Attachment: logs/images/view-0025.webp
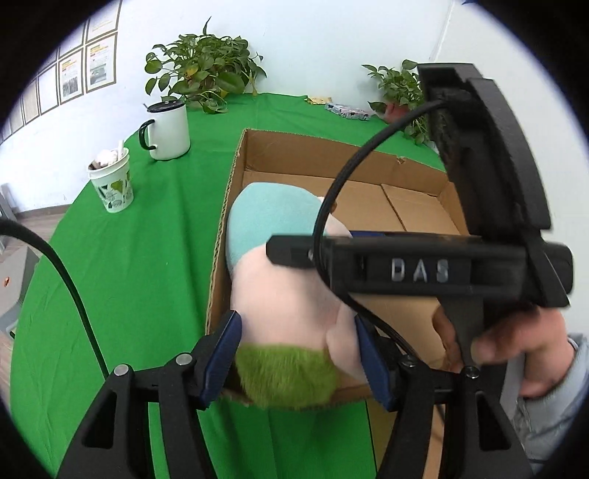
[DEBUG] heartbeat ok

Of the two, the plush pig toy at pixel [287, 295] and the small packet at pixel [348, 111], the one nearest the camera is the plush pig toy.
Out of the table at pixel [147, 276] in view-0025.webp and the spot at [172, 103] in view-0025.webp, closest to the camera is the table at pixel [147, 276] in view-0025.webp.
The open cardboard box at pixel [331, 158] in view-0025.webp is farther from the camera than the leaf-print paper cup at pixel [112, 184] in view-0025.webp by 14 cm.
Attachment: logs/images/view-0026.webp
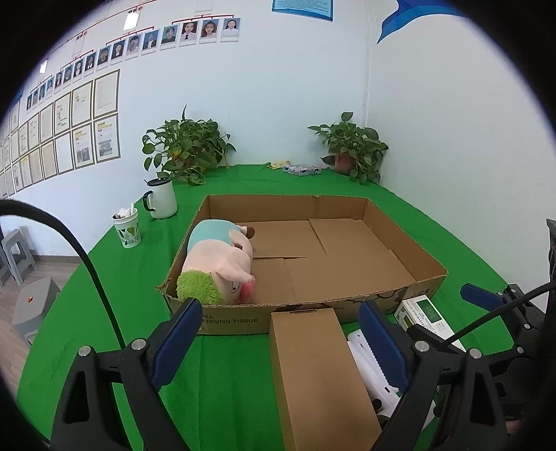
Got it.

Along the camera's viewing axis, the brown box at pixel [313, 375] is 18 cm out.
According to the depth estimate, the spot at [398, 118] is 87 cm from the camera.
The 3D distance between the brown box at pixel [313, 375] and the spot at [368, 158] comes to 108 cm.
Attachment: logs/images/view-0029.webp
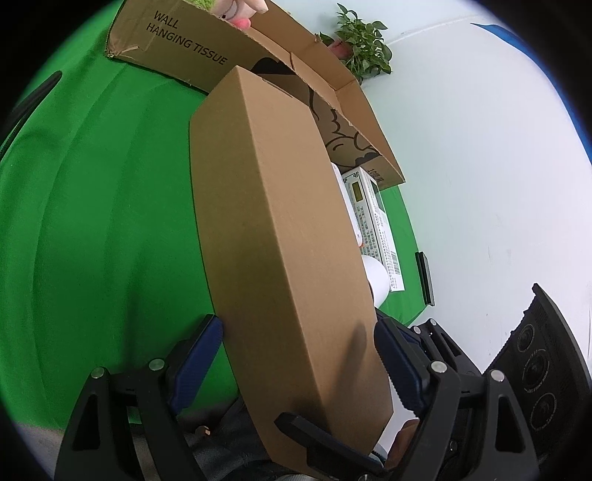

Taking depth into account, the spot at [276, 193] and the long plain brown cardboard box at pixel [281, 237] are 2 cm apart.
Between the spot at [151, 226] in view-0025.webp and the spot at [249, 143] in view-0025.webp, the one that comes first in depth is the spot at [151, 226] in view-0025.webp.
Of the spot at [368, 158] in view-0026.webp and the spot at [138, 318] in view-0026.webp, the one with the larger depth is the spot at [368, 158] in view-0026.webp.
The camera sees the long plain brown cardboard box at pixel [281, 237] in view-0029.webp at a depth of 9 cm.
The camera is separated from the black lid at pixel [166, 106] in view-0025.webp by 30 cm.
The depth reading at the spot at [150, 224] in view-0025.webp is 26 cm.
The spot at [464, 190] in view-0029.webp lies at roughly 62 cm from the camera.
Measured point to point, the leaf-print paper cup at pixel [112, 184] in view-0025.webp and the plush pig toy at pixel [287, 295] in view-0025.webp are 30 cm apart.
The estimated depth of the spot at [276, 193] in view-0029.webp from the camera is 10 cm.
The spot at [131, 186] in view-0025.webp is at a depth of 28 cm.
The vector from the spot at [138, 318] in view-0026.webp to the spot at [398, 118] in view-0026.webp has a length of 130 cm.
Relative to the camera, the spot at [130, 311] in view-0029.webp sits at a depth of 9 cm.
